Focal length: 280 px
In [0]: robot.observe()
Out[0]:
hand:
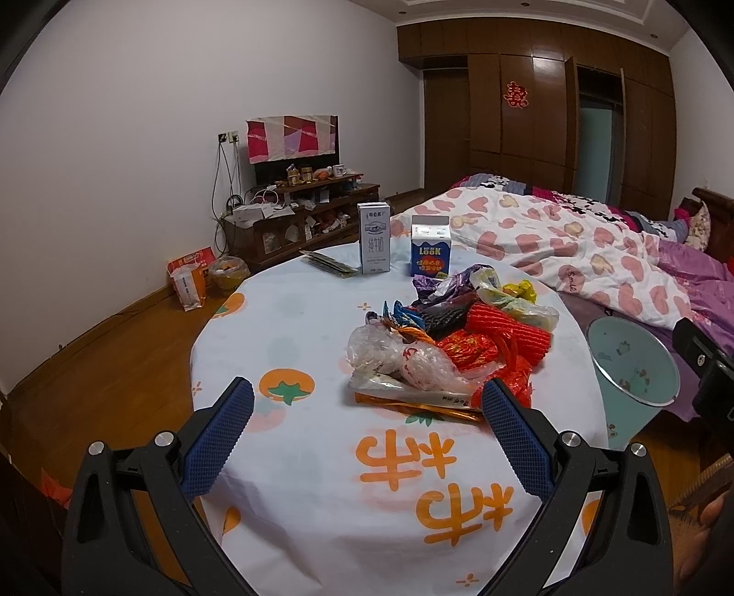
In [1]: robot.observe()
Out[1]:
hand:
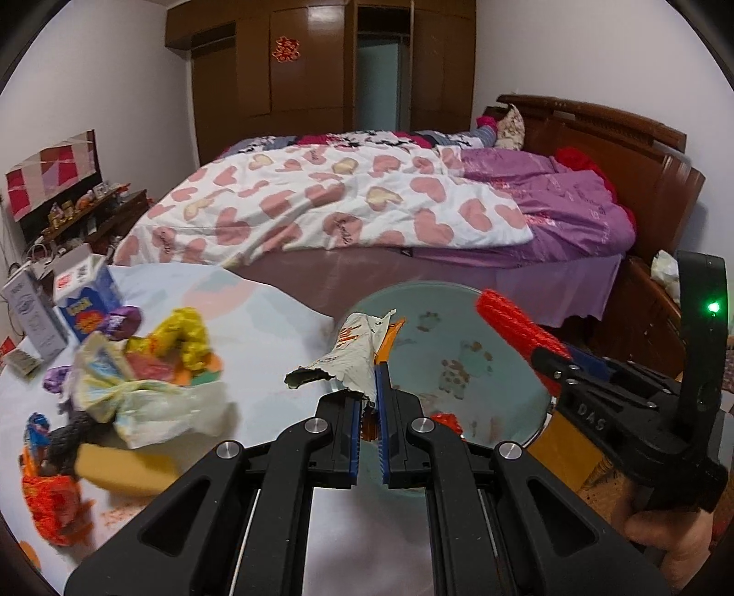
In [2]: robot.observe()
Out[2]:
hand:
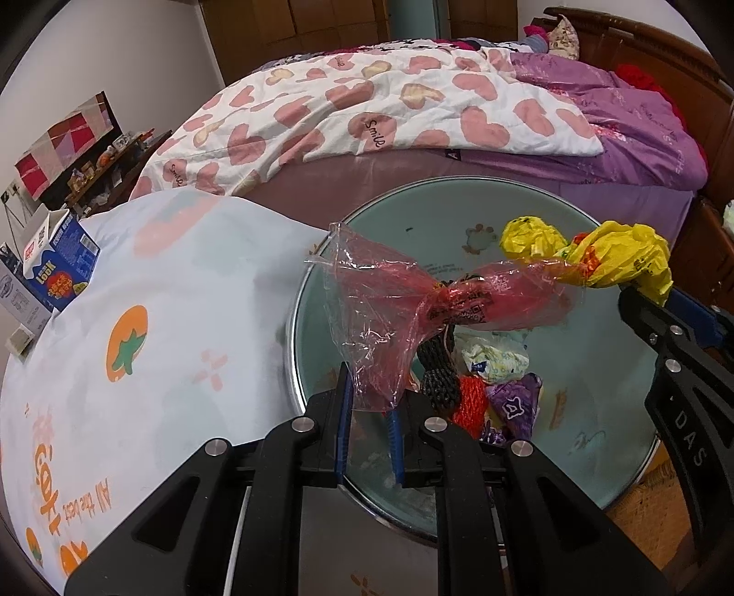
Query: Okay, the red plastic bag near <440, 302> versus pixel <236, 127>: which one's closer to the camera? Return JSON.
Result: {"value": "red plastic bag near <440, 302>"}
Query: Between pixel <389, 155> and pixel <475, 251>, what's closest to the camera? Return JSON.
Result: {"value": "pixel <475, 251>"}
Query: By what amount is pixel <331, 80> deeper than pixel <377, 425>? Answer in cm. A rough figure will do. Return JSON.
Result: {"value_cm": 56}
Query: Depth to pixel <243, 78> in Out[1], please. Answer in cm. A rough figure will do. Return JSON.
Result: {"value_cm": 219}
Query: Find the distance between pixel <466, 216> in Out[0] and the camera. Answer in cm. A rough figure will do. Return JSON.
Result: {"value_cm": 113}
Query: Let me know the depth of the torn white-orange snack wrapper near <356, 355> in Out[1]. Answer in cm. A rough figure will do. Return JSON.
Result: {"value_cm": 12}
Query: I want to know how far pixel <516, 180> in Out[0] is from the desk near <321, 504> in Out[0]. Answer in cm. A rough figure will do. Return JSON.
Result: {"value_cm": 360}
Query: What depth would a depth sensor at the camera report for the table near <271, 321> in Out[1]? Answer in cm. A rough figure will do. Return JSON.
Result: {"value_cm": 26}
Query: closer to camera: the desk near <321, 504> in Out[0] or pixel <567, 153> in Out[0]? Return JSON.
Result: {"value": "desk near <321, 504> in Out[0]"}
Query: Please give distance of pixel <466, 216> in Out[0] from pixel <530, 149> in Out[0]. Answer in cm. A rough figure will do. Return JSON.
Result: {"value_cm": 245}
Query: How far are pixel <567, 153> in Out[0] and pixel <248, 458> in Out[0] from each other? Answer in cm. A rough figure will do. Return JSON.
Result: {"value_cm": 358}
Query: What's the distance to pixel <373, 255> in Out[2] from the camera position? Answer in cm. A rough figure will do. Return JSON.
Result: {"value_cm": 13}
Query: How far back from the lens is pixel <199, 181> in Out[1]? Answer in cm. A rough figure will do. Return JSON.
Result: {"value_cm": 92}
